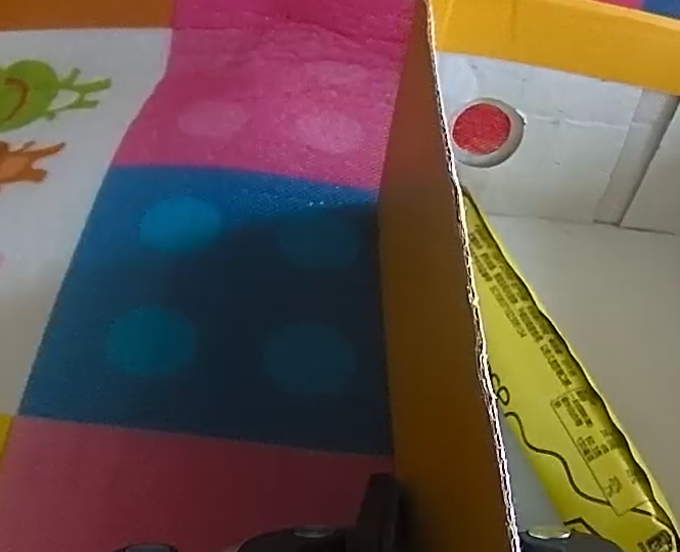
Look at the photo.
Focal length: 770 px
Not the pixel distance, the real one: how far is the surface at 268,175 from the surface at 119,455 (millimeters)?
Approximately 102 millimeters.
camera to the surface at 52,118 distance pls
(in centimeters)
Approximately 27.1 centimeters.
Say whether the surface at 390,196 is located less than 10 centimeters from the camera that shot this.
Nope.
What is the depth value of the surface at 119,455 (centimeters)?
Approximately 16.2 centimeters.
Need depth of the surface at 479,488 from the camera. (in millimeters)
Approximately 99 millimeters.
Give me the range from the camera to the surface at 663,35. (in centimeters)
Approximately 19.4 centimeters.
